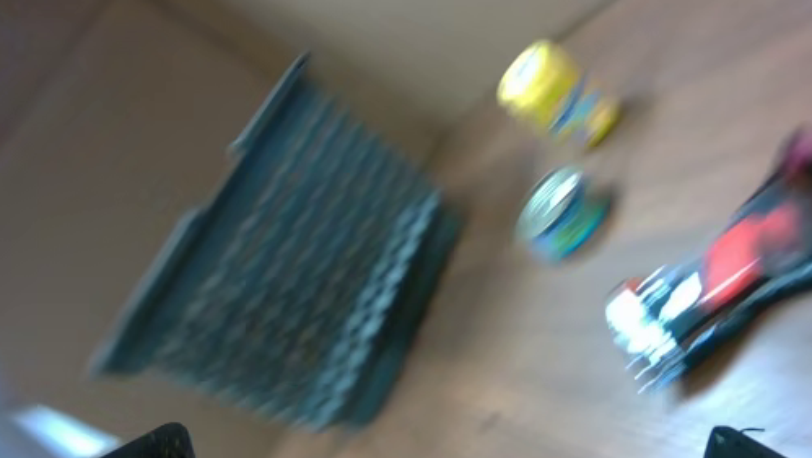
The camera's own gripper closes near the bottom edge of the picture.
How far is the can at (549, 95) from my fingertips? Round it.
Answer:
Around 17 in to the can at (549, 95).
